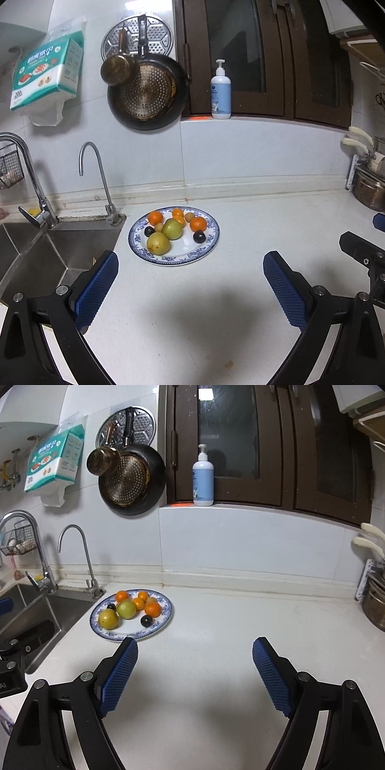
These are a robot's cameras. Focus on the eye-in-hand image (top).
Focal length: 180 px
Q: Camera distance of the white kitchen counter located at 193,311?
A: I'd say 251 millimeters.
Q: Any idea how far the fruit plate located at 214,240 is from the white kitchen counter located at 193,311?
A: Roughly 172 millimeters.
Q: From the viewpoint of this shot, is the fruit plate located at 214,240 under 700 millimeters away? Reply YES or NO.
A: YES
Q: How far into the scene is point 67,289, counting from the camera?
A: About 63 millimeters from the camera.
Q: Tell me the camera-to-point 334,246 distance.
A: Somewhere near 339 millimeters.
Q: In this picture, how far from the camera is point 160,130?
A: About 497 millimeters from the camera.
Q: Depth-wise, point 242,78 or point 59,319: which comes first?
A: Point 59,319 is closer.
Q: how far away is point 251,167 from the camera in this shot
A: Maybe 565 millimeters.
